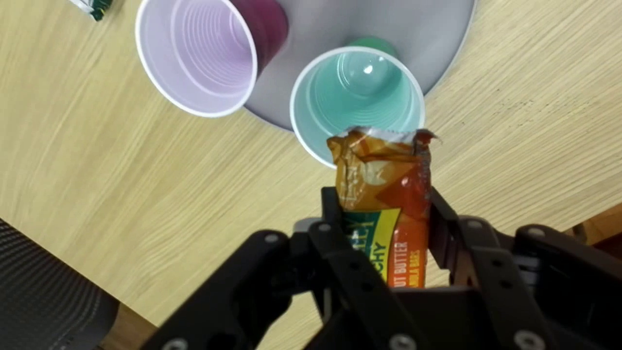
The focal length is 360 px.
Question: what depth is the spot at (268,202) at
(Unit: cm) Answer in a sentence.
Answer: From the viewpoint of this photo, the spot at (268,202) is 45.7 cm away.

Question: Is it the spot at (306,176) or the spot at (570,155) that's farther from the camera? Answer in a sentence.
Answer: In this photo, of the spot at (306,176) and the spot at (570,155), the more distant one is the spot at (306,176).

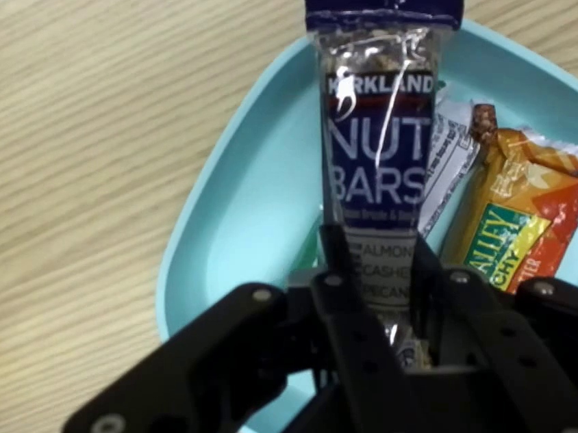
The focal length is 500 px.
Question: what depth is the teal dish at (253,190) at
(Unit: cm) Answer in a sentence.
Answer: From the viewpoint of this photo, the teal dish at (253,190) is 22.2 cm away.

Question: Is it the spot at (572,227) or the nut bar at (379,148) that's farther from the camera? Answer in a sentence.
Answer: In this photo, of the spot at (572,227) and the nut bar at (379,148), the more distant one is the spot at (572,227).

